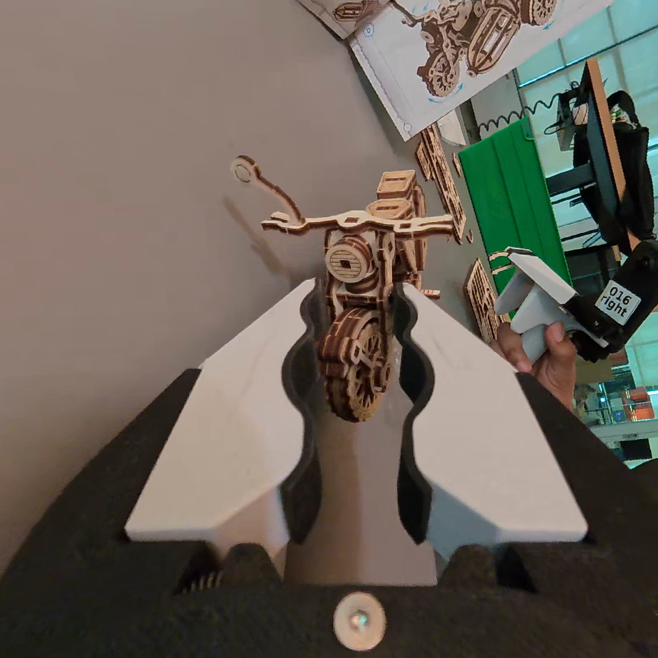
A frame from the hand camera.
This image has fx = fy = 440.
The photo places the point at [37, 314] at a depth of 98 mm.
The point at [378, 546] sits 191 mm from the camera.
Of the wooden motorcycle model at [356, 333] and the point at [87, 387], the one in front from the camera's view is the point at [87, 387].
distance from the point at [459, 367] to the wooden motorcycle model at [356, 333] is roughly 48 mm
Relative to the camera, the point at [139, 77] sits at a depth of 137 mm.
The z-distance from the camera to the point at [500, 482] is 68 mm.
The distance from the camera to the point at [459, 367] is 93 mm.
